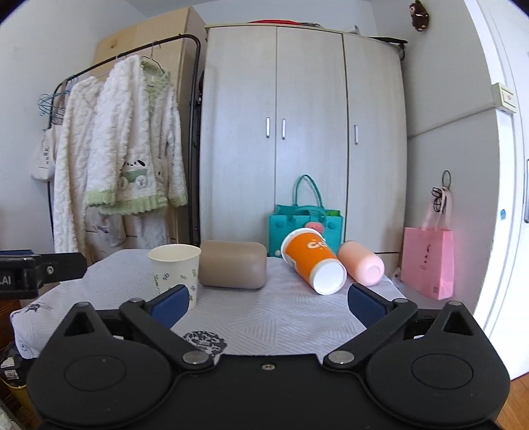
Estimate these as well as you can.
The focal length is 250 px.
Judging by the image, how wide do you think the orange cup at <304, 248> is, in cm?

6.7cm.

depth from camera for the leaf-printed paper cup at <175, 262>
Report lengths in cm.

27.8cm.

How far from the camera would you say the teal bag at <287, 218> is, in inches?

36.9in.

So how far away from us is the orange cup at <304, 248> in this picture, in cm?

41.8cm.

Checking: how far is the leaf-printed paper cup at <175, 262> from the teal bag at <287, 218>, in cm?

69.1cm.

